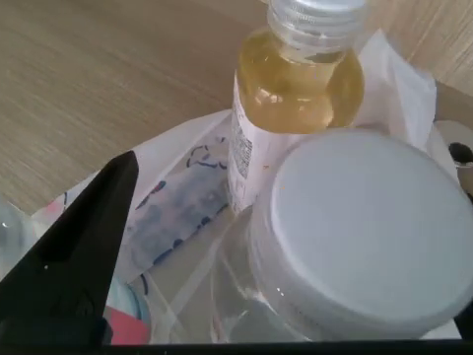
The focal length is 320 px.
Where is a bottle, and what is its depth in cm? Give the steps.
Position in the image: (300, 83)
Endpoints: (234, 103), (358, 107)
Span in pixels = √((358 - 234)² + (107 - 103)²) = 124 px
Real span ≈ 5.9 cm
Distance from the camera = focal length · real span / span in pixels = 320 · 5.9 / 124 = 15.2 cm
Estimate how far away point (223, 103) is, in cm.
31.6
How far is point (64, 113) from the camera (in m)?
0.30
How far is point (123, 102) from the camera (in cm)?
30.9
